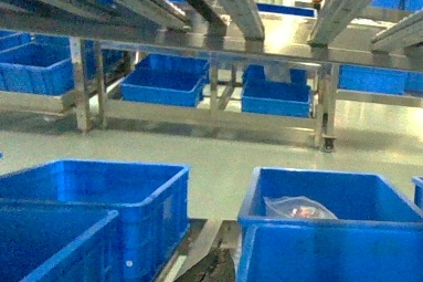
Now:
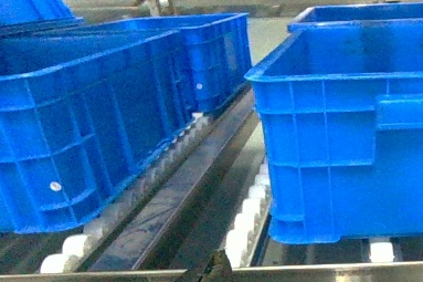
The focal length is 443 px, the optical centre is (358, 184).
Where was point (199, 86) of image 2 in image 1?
[129, 264]
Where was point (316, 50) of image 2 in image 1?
[268, 248]
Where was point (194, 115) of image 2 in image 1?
out of view
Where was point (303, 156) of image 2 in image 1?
out of view
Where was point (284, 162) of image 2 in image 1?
out of view
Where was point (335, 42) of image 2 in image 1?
[286, 239]
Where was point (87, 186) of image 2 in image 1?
out of view
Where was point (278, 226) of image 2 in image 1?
out of view
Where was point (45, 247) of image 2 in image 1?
out of view
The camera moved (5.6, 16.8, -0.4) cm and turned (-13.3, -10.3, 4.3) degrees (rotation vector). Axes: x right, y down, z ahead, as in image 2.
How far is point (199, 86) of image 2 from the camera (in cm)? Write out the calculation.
Same point in image 1: (129, 264)
Lens distortion: small
Without the rotation = (129, 264) rotated by (13.3, 10.3, -4.3) degrees = (228, 171)
Parallax in y = 171 - 86 = 85 px
Pixels from centre = 171 - 184 = -13 px
Depth = (focal length * move down - pixels from centre * move ahead) / parallax = (443 * 16.8 - (-13) * (-0.4)) / 85 = (7442.4 - 5.2) / 85 = 7437.2 / 85 = 87.5 cm
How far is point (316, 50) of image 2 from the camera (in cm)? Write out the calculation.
Same point in image 1: (268, 248)
Lens distortion: small
Without the rotation = (268, 248) rotated by (13.3, 10.3, -4.3) degrees = (351, 148)
Parallax in y = 148 - 50 = 98 px
Pixels from centre = 148 - 184 = -36 px
Depth = (focal length * move down - pixels from centre * move ahead) / parallax = (443 * 16.8 - (-36) * (-0.4)) / 98 = (7442.4 - 14.4) / 98 = 7428 / 98 = 75.8 cm
